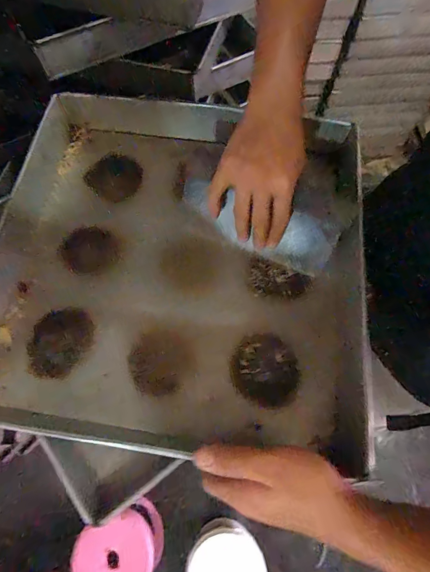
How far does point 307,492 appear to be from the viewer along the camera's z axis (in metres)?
0.272

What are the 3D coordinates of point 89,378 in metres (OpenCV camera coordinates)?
(-0.143, 0.105, 0.381)

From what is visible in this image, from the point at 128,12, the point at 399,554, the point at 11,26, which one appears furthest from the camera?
the point at 128,12

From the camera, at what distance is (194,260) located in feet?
1.418

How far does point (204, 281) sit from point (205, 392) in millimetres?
133

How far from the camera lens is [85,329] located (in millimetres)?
400

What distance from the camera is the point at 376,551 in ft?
0.828

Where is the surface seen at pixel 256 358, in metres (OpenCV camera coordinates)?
(0.046, 0.083, 0.394)

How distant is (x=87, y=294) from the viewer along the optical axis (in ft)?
1.353

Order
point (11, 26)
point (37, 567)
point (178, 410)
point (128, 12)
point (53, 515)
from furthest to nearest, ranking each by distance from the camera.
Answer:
point (53, 515)
point (37, 567)
point (128, 12)
point (11, 26)
point (178, 410)

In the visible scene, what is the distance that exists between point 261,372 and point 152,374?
4.87 inches

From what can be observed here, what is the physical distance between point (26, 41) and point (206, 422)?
0.550 meters

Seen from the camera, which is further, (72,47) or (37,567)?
(37,567)

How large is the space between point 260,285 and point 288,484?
0.706 ft

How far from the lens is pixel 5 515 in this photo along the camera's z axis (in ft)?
3.876

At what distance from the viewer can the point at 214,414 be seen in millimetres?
370

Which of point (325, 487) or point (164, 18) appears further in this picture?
point (164, 18)

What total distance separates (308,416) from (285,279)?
15.6cm

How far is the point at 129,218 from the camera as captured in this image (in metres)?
0.437

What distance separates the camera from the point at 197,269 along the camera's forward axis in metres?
0.431

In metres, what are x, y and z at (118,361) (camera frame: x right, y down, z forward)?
(-0.113, 0.088, 0.390)

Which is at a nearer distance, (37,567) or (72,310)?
(72,310)

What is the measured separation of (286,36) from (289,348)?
331mm
